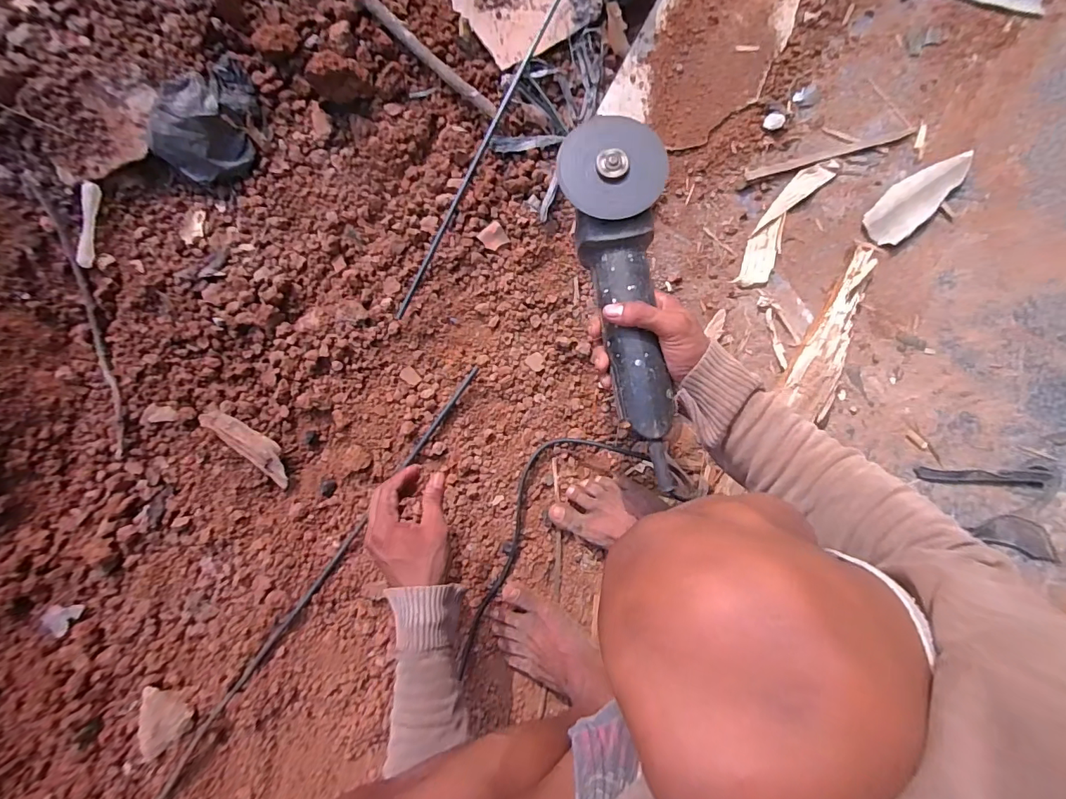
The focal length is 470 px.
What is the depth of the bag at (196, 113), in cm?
60.4
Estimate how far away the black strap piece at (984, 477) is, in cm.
61.7
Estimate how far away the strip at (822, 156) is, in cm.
64.0
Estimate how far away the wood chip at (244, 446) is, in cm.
62.0
